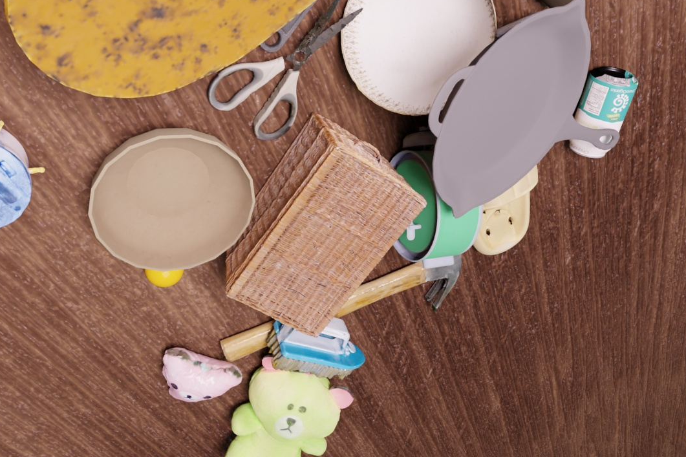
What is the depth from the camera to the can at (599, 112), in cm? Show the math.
Edges: (617, 68), (585, 157)
Real size across the view ≈ 11.5 cm
Apparent size = √((617 - 585)² + (157 - 68)²) = 95 px
Focal length ≈ 590 px
Depth = focal length × real size / apparent size = 590 × 11.5 / 95 = 71.4 cm
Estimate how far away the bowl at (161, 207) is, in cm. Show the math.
Edges: (88, 200), (255, 200)
Real size across the view ≈ 16.2 cm
Apparent size = 255 - 88 = 167 px
Depth = focal length × real size / apparent size = 590 × 16.2 / 167 = 57.2 cm
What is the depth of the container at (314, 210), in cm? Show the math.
Edges: (372, 145), (259, 312)
Real size across the view ≈ 20.8 cm
Apparent size = √((372 - 259)² + (312 - 145)²) = 202 px
Depth = focal length × real size / apparent size = 590 × 20.8 / 202 = 60.8 cm
